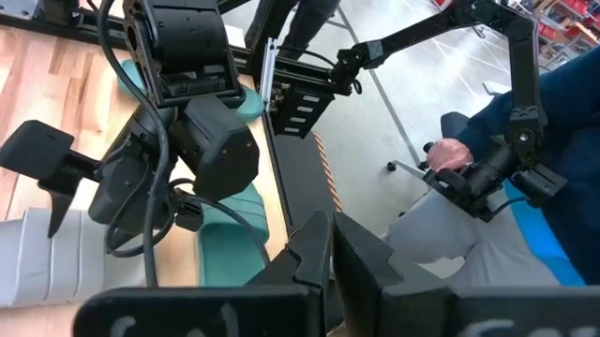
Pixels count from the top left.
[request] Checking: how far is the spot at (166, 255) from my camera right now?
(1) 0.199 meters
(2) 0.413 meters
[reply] 2
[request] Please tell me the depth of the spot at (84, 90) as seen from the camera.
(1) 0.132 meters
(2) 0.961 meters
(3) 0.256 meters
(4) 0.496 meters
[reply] 4
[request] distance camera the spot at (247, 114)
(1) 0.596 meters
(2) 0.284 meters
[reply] 1
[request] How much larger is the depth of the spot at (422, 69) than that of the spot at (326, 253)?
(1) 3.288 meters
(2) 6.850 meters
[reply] 1
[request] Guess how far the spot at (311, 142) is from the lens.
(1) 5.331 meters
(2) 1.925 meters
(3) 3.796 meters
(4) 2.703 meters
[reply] 2
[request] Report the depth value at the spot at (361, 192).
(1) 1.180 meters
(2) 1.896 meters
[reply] 2
